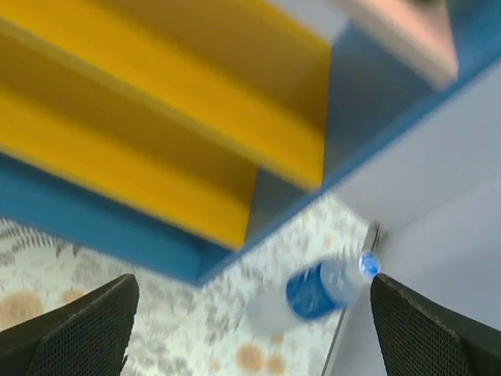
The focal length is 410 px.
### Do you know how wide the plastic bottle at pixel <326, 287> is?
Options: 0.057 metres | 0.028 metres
0.057 metres

